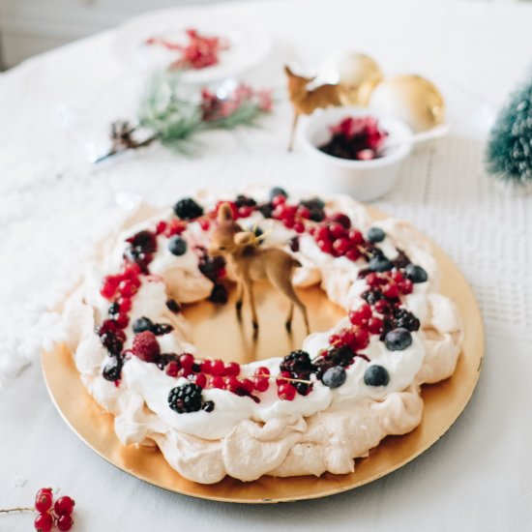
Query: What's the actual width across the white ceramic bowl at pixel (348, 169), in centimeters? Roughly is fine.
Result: about 9 cm
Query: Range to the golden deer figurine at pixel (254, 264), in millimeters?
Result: about 811 mm
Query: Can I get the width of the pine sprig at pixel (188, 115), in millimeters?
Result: about 77 mm
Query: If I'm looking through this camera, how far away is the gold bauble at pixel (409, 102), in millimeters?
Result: about 1014 mm
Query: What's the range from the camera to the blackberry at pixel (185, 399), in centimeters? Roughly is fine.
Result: about 76 cm
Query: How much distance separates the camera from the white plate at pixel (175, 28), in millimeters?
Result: about 1161 mm
